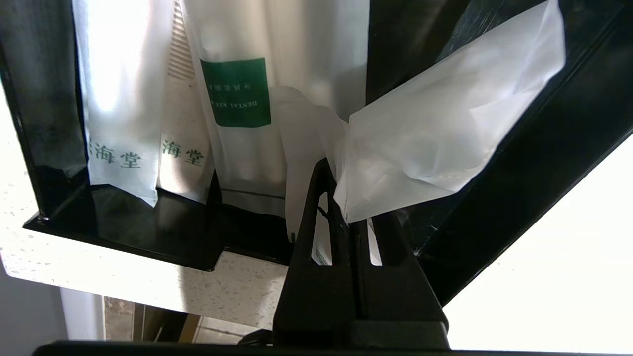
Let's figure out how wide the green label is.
1 inch.

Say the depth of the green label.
5 inches.

